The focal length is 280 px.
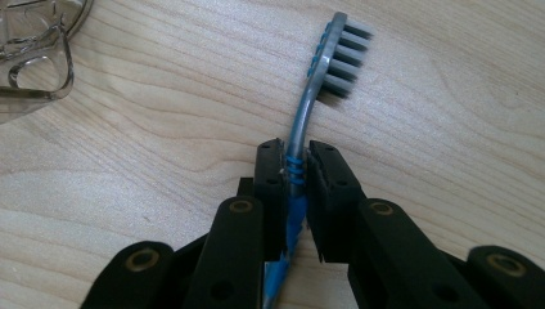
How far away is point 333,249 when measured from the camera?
78 millimetres

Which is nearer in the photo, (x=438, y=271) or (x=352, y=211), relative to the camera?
(x=438, y=271)

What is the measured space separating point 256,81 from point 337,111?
0.034m

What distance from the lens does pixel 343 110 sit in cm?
11.1

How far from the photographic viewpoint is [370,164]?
0.111 metres

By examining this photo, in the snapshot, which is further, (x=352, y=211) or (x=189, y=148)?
(x=189, y=148)

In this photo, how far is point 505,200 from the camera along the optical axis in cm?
11.1

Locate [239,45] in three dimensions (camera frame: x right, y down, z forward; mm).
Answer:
(-13, -43, 110)

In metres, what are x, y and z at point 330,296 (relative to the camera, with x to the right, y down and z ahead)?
(0.024, 0.057, 0.112)

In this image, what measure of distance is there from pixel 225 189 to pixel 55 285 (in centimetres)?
7.9

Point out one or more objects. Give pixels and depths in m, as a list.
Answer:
- toothbrush (312, 90): 0.105 m

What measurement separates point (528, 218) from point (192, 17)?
0.513 feet

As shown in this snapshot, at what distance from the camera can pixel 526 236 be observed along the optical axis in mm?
112

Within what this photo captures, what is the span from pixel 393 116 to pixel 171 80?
0.089 m

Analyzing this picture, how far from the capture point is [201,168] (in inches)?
4.36

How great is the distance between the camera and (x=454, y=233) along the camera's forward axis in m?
0.111

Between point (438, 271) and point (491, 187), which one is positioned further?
point (491, 187)

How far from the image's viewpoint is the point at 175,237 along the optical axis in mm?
111
